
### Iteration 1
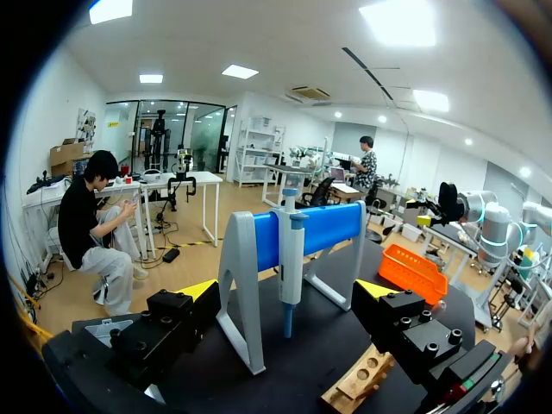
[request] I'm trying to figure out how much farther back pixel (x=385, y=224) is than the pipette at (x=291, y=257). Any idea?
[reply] 3.20 meters
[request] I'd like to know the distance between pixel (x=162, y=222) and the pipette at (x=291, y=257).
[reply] 2.50 meters
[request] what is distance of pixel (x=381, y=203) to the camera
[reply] 2.37 meters

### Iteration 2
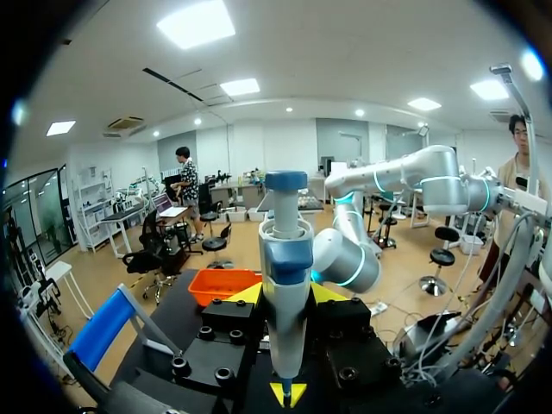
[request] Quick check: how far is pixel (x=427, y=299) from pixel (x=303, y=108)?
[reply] 4.35 meters
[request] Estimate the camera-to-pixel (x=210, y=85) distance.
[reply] 2.23 meters
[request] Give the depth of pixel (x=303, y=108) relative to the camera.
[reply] 3.80 meters
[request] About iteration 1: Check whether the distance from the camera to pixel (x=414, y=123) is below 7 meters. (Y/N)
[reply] Y
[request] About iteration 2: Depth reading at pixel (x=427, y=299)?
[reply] 1.30 meters
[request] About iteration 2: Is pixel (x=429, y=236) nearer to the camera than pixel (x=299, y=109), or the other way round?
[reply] pixel (x=429, y=236)
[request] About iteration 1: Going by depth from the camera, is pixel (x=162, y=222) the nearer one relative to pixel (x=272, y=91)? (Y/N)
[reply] Y
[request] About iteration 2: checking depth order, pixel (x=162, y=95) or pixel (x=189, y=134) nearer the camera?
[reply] pixel (x=162, y=95)
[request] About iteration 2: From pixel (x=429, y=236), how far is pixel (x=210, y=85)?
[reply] 4.64 meters
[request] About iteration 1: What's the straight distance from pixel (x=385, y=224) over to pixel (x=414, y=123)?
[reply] 2.55 meters
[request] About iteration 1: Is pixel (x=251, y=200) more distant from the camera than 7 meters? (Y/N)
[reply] N
